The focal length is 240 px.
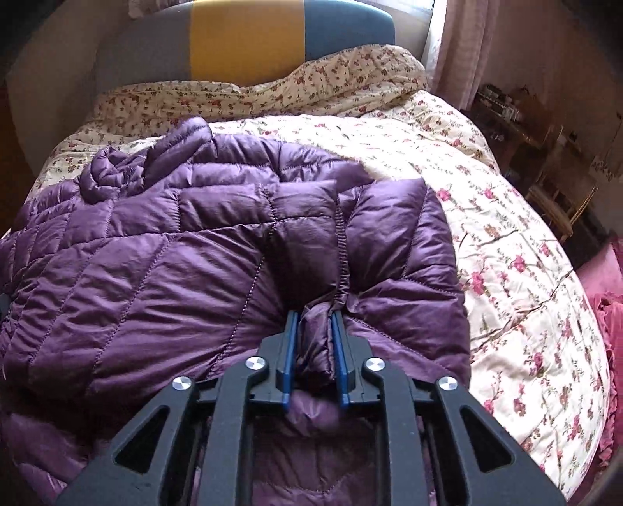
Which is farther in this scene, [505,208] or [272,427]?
[505,208]

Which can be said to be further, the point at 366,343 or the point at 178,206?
the point at 178,206

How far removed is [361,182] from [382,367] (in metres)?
0.165

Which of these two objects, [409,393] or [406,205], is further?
[406,205]

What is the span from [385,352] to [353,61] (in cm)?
92.7

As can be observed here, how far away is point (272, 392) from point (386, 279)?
0.093m

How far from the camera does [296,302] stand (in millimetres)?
128

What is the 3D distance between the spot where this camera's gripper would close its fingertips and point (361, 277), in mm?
41

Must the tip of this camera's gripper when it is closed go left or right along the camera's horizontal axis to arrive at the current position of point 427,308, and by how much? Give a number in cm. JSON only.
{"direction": "right", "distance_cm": 5.9}

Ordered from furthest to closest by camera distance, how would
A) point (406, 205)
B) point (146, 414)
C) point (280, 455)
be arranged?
point (406, 205) > point (280, 455) > point (146, 414)

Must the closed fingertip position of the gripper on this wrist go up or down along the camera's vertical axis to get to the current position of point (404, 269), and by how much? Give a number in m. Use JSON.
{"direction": "up", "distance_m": 0.031}

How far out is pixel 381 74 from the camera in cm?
65.3

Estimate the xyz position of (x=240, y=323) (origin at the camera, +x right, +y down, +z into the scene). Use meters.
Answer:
(-0.034, 0.031, 0.111)

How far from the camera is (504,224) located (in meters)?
0.232

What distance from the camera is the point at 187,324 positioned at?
0.325 feet

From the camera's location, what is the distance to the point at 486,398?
0.377 ft

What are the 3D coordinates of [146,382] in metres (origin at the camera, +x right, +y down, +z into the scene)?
(-0.078, 0.058, 0.082)

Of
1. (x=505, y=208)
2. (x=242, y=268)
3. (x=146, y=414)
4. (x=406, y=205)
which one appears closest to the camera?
(x=146, y=414)

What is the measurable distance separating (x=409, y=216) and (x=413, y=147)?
0.316m

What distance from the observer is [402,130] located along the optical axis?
46.1 centimetres

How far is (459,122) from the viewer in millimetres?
535

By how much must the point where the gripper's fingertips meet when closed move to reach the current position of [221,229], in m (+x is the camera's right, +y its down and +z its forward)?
(-0.053, -0.054, 0.002)

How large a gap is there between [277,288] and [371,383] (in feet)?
0.244

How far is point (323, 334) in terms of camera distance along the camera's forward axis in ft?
0.342

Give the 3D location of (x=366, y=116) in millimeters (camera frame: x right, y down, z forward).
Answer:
(181, -476, 673)

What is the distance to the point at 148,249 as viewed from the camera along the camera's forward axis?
113 mm

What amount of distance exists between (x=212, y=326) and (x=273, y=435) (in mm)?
60
